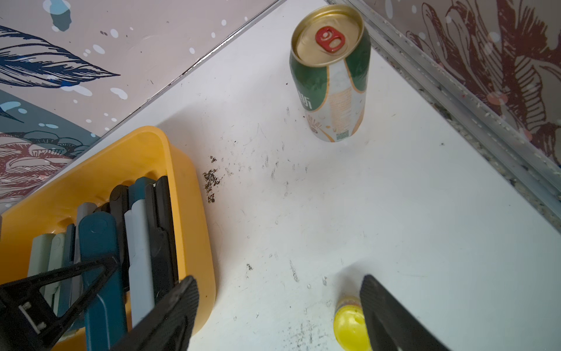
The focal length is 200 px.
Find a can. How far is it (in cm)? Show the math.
Pixel: (330, 53)
Edges: (290, 69), (367, 76)
Apparent size = √((367 - 290)² + (76 - 69)²) = 77 px
Physical size ≈ 6.1 cm
Depth = focal length · physical size / apparent size = 200 · 6.1 / 77 = 15.8 cm
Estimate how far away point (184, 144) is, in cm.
32.3
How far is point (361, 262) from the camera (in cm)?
20.0
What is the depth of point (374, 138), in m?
0.231
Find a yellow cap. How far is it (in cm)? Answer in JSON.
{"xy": [349, 324], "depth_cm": 16.1}
